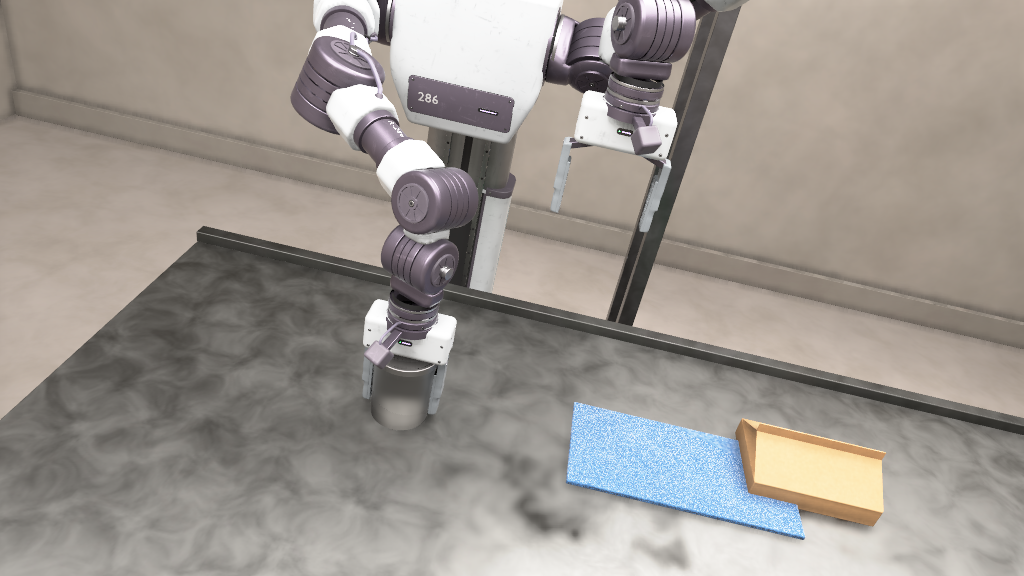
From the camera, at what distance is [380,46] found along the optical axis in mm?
3024

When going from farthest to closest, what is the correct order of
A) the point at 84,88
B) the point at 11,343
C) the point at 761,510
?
the point at 84,88
the point at 11,343
the point at 761,510

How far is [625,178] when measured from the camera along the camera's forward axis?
10.423 ft

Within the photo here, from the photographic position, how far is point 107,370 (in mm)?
964

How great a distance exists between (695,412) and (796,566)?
27.7 centimetres

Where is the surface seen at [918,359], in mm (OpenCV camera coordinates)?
(1720, 302, 3039)

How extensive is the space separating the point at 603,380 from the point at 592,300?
1.82 metres

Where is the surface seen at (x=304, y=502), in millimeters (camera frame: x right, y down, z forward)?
(-244, 253, 846)

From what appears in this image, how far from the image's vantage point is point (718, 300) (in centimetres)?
314.3

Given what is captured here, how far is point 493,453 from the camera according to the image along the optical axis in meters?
0.97

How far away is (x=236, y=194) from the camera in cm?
313.8

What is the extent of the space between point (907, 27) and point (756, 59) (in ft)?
1.79

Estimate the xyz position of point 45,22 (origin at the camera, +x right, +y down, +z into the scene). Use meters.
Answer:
(-2.061, -1.173, 3.174)

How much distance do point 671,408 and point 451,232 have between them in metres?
0.66

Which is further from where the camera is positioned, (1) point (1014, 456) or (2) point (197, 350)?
(1) point (1014, 456)

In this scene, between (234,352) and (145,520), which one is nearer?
(145,520)

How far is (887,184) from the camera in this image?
3030 millimetres

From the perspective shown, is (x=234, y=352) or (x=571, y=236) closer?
(x=234, y=352)

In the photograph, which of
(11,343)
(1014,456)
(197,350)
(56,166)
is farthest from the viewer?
(56,166)

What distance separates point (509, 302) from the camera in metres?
1.24

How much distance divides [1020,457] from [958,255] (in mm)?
2307

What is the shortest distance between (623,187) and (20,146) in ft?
8.70

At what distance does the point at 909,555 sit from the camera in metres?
0.95
